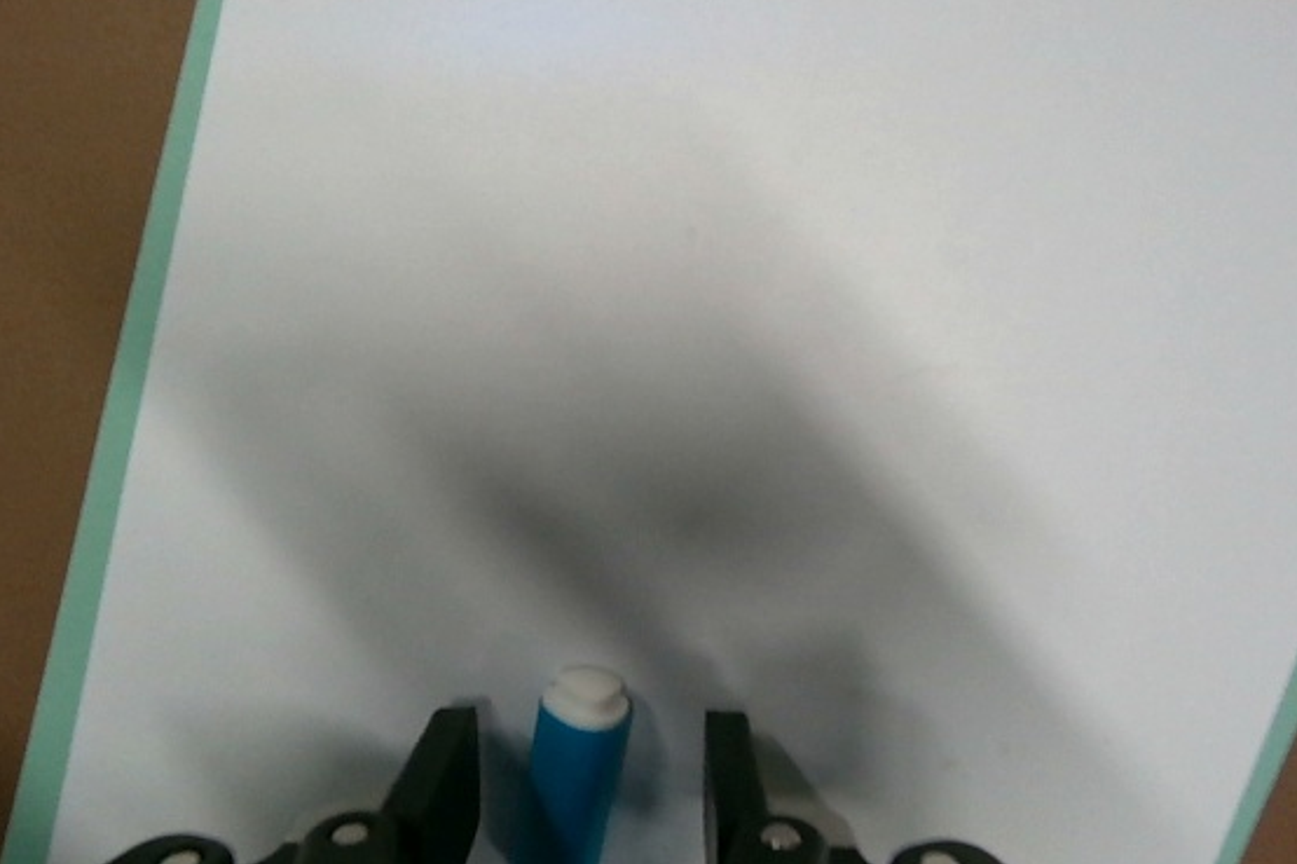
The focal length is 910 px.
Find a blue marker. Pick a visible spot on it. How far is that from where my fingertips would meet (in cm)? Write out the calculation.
Where the fingertips would meet: pixel (596, 767), depth ≈ 16.4 cm
Blue marker: pixel (581, 738), depth ≈ 15.1 cm
Forward = object depth - fingertip depth = 15.1 - 16.4 = -1.3 cm
Right of the fingertips ≈ -0.2 cm
Down from the fingertips ≈ -0.9 cm
Total distance = √(forward² + right² + down²) = √((-1.3)² + (-0.2)² + (-0.9)²) = 1.6 cm
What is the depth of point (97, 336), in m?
0.162
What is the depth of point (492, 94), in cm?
15.3
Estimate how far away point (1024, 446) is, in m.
0.156
